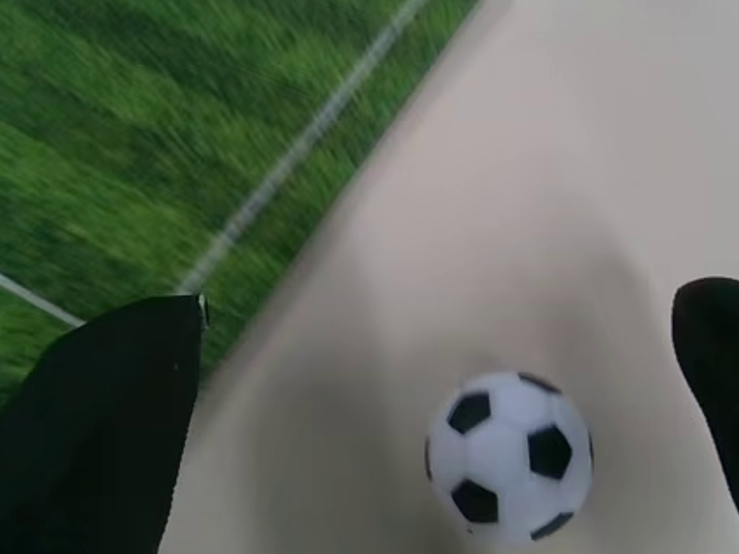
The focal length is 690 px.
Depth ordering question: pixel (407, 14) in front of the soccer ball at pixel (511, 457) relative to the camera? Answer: no
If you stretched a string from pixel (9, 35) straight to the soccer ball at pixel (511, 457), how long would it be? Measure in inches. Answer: Just about 5.2 inches.
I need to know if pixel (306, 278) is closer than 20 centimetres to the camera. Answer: yes
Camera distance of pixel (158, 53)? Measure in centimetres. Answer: I'd estimate 14.6 centimetres.
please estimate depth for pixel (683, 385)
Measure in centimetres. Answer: Depth: 10.7 centimetres.
